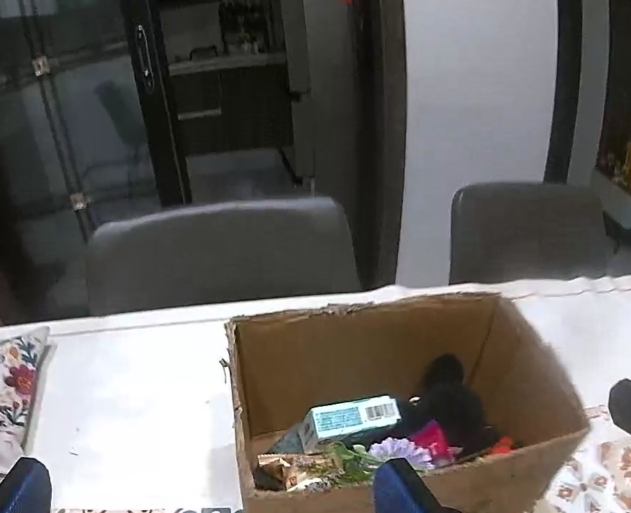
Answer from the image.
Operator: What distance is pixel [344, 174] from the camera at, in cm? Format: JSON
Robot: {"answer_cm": 166.5}
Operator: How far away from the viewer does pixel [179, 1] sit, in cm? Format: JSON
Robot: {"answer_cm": 288.6}
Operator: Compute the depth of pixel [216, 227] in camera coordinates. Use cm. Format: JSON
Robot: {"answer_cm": 58.8}
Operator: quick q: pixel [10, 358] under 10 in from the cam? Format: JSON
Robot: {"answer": false}
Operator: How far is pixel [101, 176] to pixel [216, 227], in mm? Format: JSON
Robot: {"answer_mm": 1000}
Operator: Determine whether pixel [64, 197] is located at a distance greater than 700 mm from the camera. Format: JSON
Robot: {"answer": true}
